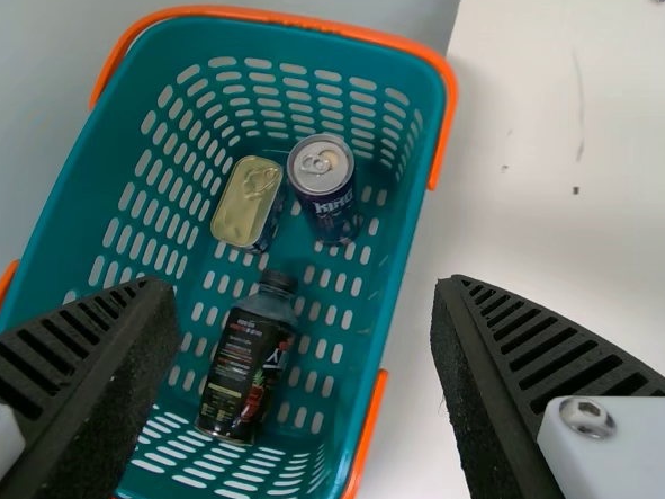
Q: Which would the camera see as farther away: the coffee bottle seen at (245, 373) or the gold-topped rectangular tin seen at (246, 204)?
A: Probably the gold-topped rectangular tin.
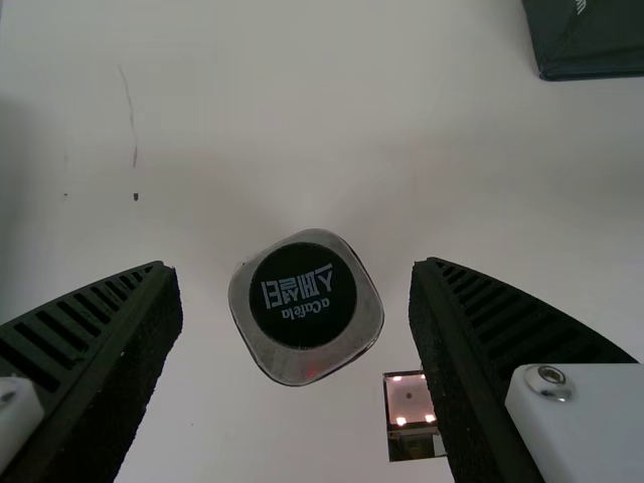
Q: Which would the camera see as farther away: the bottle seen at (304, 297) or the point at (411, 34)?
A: Probably the point at (411, 34).
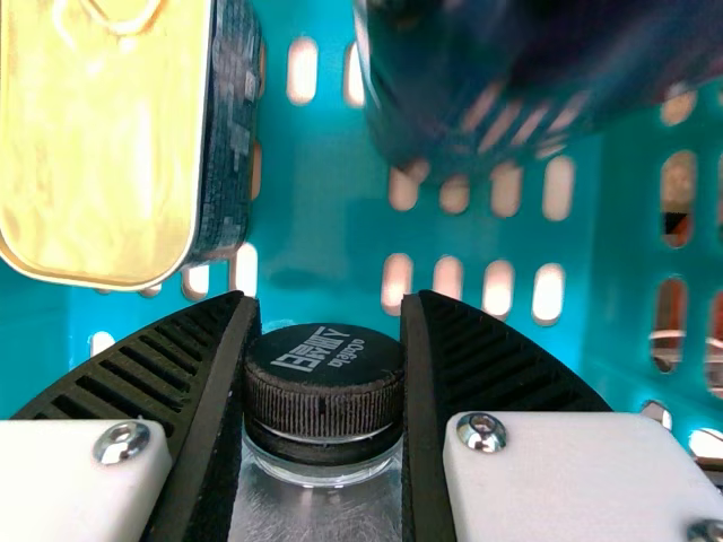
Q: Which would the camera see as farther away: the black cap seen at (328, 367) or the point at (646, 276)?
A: Probably the point at (646, 276).
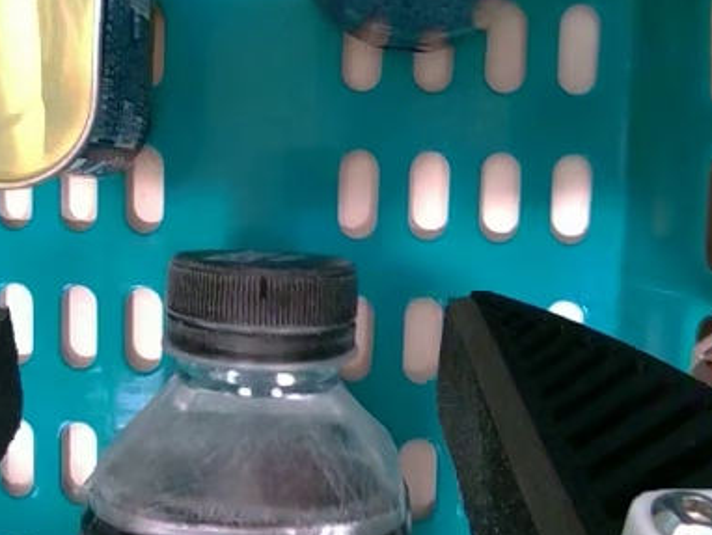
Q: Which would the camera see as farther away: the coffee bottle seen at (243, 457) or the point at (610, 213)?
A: Probably the point at (610, 213).
